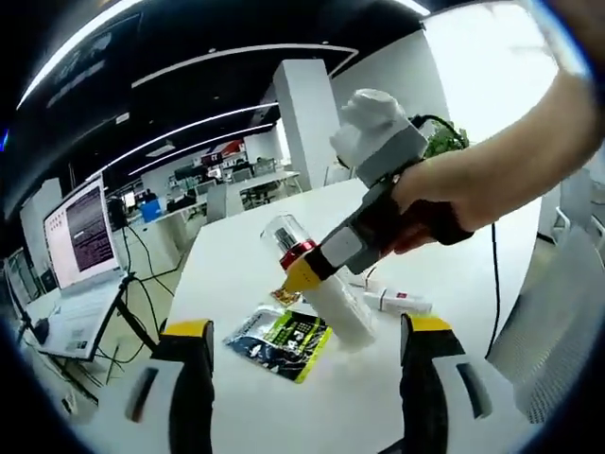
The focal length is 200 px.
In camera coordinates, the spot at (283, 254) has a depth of 8 in.
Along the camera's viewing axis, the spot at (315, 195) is 44 in out.
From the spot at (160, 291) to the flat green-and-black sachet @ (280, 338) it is 91 in.
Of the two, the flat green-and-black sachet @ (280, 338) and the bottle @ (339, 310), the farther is the flat green-and-black sachet.
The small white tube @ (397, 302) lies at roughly 11 in from the camera.
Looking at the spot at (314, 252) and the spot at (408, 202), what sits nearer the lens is the spot at (408, 202).
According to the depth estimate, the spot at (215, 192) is 81 in from the camera.
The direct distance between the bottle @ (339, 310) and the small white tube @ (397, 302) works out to 5 in.
